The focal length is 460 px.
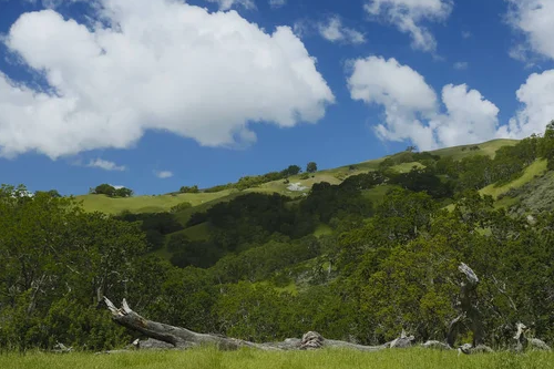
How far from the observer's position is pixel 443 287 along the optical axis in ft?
114

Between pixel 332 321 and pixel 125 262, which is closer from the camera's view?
pixel 125 262

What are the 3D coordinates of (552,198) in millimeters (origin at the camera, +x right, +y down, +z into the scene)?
(47652, 2508, 78204)

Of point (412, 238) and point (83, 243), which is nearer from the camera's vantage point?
point (83, 243)

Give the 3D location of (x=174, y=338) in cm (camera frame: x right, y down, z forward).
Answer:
(-358, 540, 1636)

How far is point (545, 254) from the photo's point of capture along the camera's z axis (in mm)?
28873

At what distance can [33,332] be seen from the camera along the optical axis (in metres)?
24.8

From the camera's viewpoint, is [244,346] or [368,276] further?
[368,276]

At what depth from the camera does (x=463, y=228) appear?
3937 centimetres

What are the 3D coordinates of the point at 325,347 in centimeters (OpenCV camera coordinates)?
(167, 563, 1592)

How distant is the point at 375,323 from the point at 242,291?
27873 mm

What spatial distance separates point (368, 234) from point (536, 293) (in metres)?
24.7

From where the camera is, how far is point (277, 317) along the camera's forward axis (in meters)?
60.0

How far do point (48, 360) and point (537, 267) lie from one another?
28267mm

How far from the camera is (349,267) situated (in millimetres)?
52289

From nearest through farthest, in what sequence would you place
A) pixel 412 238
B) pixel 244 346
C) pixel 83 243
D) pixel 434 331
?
1. pixel 244 346
2. pixel 434 331
3. pixel 83 243
4. pixel 412 238

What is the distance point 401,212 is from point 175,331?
4201 centimetres

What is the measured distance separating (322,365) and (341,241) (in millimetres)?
44295

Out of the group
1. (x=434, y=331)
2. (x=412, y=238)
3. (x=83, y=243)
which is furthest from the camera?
(x=412, y=238)

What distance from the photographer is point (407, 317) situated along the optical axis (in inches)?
1411

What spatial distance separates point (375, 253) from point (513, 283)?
17416 mm

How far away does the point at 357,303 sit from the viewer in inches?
1791

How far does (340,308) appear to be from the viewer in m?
50.5
